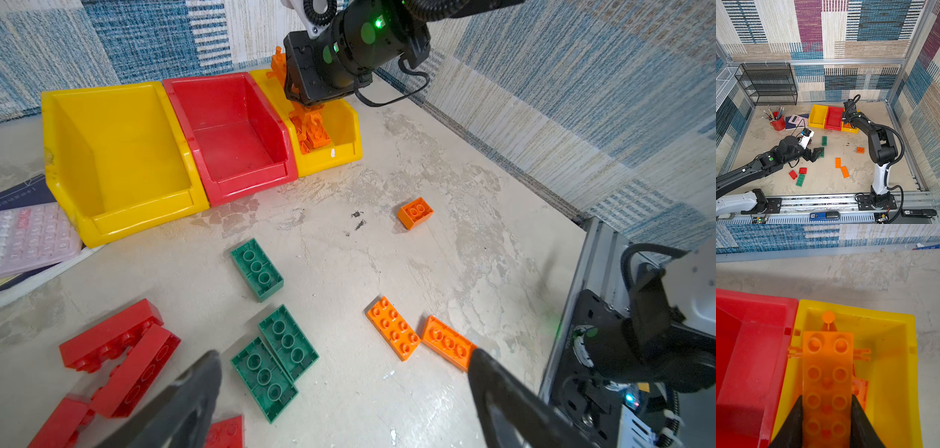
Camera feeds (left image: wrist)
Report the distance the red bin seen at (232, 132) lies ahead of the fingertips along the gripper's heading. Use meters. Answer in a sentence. Depth-wise, along the approach, the red bin seen at (232, 132) lies in front of the fingers by 0.380 m.
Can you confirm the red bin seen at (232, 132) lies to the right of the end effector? no
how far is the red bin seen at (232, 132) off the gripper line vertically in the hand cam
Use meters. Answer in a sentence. In the wrist view, the vertical jog that puts the tool tip in line with the red bin seen at (232, 132) is 0.016 m up.
